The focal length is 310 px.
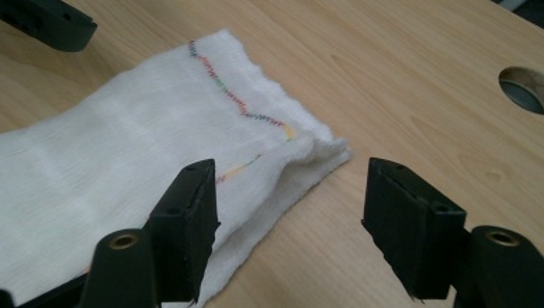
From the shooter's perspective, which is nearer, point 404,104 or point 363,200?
point 363,200

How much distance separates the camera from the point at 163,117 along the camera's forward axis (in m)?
0.20

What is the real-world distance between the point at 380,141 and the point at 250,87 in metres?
0.10

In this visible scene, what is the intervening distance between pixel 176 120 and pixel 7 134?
0.10 m

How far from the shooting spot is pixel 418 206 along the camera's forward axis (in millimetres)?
72

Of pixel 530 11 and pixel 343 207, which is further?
pixel 530 11

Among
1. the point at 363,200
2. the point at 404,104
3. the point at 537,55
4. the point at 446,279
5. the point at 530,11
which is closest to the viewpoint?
the point at 446,279

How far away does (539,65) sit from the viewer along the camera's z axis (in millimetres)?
259

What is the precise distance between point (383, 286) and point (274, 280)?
5.7 centimetres

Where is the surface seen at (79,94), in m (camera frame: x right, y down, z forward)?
(-0.126, -0.039, 0.197)

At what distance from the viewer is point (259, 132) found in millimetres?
190

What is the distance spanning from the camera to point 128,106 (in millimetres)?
196

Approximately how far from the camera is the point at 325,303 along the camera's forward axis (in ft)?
0.50

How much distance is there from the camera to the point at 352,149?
19.9cm

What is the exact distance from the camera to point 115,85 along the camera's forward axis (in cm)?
20.3

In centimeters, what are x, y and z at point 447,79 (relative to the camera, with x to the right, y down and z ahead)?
(13.7, -5.8, 24.0)

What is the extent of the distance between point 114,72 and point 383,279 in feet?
0.70

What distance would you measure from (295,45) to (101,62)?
0.470 feet

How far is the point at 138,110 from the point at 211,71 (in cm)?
5.7

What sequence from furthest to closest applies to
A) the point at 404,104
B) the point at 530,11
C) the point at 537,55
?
the point at 530,11 → the point at 537,55 → the point at 404,104

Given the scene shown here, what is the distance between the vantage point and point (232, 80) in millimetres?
215

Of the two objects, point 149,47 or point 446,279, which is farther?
point 149,47

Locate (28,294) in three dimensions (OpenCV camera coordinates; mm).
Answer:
(-114, 66, 139)
